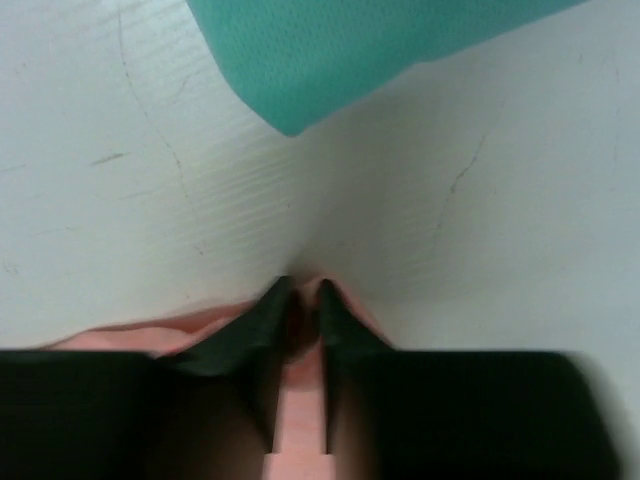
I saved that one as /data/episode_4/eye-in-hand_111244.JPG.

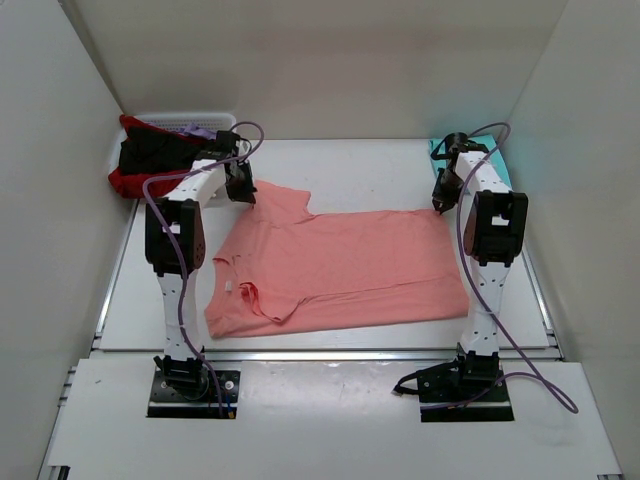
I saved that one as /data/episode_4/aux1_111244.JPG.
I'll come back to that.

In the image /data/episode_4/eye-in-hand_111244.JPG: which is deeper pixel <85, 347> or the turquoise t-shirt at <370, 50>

Pixel <85, 347>.

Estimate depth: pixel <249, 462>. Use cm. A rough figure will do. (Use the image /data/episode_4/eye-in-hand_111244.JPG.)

7 centimetres.

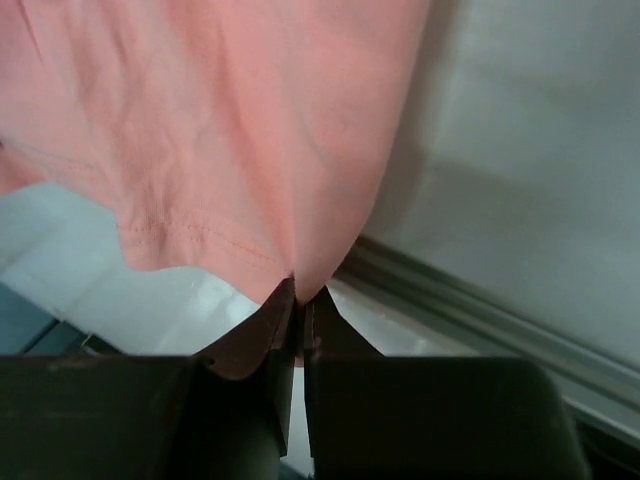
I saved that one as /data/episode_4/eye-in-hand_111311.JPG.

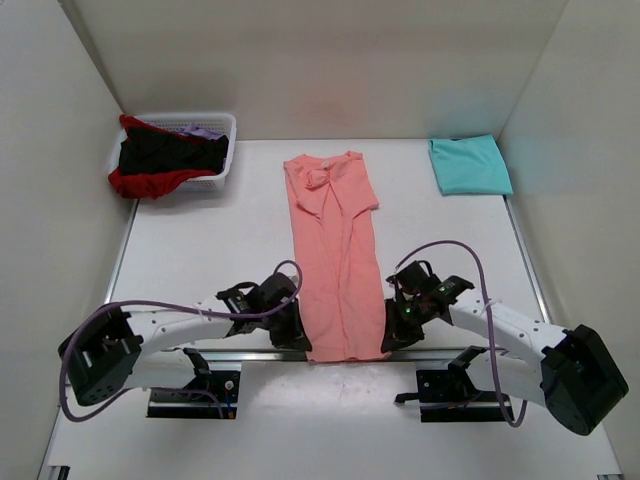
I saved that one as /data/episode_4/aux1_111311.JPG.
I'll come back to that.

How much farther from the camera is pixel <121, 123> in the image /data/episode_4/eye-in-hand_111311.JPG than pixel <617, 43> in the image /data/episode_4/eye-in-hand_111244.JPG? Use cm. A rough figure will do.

7 centimetres.

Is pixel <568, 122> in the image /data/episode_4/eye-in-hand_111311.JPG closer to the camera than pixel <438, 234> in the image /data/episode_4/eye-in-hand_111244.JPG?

Yes.

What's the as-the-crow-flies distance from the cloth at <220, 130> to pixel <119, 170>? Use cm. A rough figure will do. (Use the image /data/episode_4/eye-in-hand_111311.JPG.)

8 centimetres.

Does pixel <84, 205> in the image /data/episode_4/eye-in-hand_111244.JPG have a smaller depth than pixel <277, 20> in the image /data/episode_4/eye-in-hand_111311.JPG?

No.

